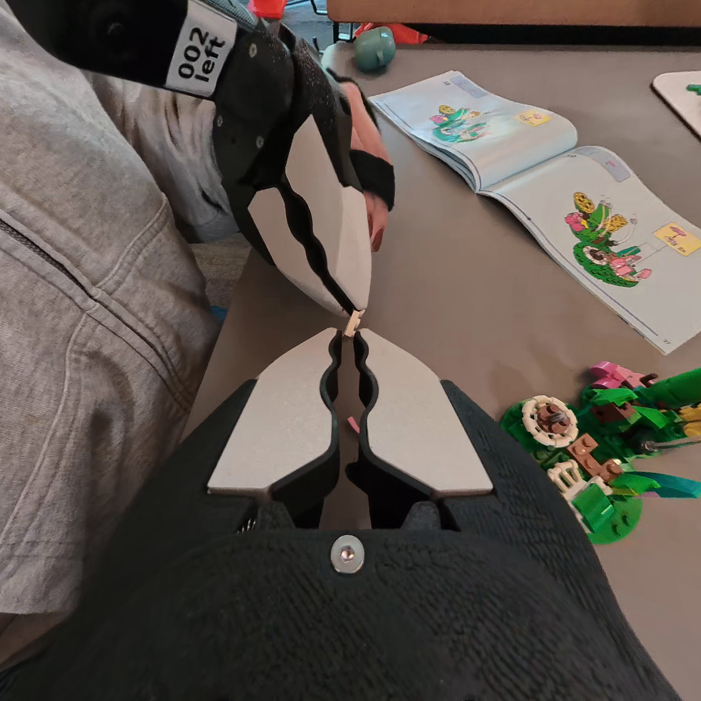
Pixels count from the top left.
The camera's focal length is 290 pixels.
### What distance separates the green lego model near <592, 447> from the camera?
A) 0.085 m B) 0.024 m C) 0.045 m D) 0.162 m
D

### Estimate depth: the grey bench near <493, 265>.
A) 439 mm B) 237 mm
B

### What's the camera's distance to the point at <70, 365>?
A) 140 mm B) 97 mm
A

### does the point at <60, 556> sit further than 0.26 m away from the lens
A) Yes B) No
B

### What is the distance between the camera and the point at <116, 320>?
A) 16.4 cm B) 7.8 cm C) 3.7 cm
A

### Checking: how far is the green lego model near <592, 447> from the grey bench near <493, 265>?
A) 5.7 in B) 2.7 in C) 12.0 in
A

